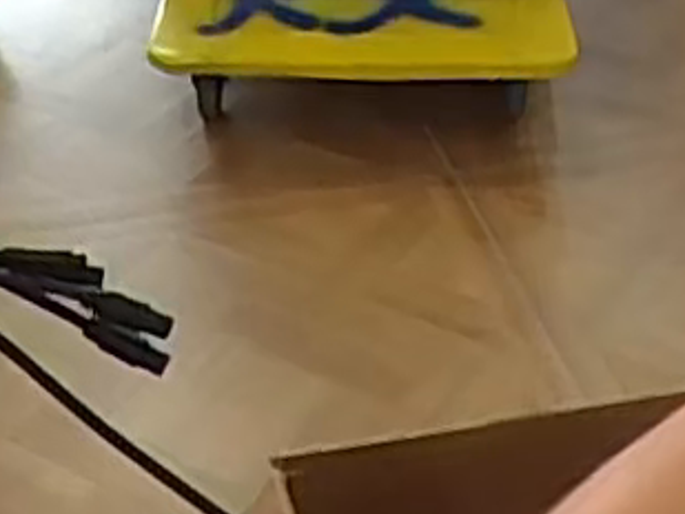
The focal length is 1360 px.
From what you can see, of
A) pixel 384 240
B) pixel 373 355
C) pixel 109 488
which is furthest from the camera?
pixel 384 240

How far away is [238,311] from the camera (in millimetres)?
1661

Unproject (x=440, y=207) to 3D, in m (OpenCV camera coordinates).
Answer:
(0.129, -0.066, 1.807)

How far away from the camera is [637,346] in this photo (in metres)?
1.61

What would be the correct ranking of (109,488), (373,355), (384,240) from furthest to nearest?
(384,240)
(373,355)
(109,488)

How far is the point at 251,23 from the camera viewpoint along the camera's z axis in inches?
75.44

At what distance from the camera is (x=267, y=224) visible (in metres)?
1.80

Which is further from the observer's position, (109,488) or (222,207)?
(222,207)

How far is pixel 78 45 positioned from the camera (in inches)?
89.39

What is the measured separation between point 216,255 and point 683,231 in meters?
0.62

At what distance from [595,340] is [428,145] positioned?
38.7 centimetres

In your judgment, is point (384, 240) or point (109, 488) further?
point (384, 240)

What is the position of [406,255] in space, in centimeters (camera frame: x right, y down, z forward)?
(8.1, -0.2, 172.6)

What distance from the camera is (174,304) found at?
1.67 metres

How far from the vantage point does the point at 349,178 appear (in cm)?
184.4

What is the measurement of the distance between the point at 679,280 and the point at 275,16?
669mm

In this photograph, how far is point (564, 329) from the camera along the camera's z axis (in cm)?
163.9

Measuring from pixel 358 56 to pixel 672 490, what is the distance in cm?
159.8

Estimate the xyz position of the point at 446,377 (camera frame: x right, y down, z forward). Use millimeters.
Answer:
(118, 137, 1556)

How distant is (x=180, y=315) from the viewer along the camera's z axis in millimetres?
1656

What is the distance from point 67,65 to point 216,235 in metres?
0.62

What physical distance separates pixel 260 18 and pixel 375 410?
656 millimetres
